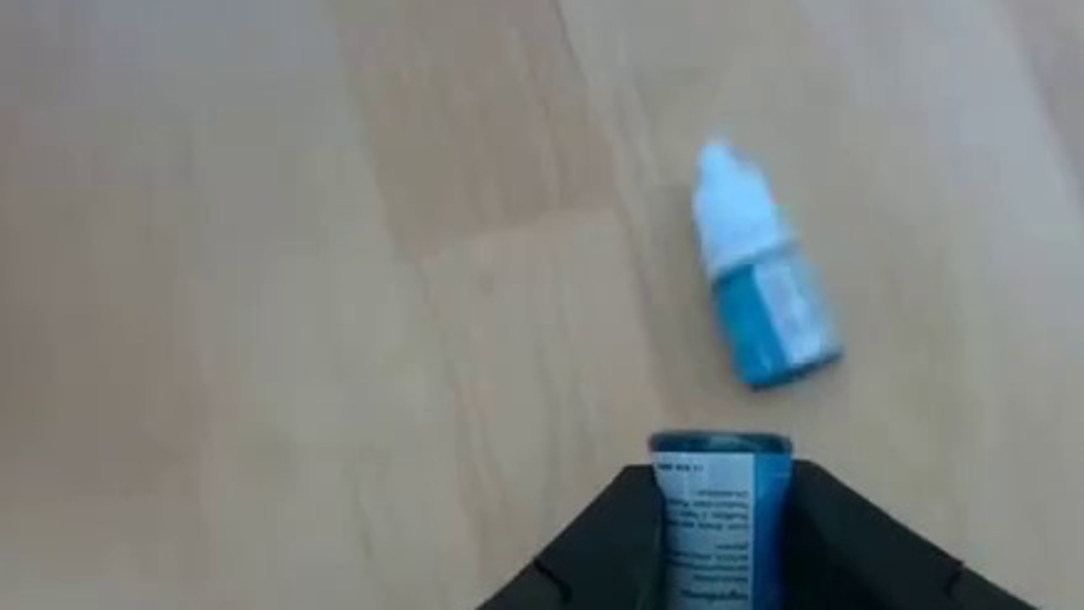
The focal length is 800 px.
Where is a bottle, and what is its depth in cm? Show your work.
Position in the image: (774, 314)
Edges: (712, 142), (795, 377)
Size in the image = √((795 - 712)² + (377 - 142)²) = 249 px
Real size ≈ 4.9 cm
Depth = focal length × real size / size in the image = 800 × 4.9 / 249 = 15.7 cm
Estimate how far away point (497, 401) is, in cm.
15.7
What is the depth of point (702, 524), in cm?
9.2
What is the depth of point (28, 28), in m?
0.16
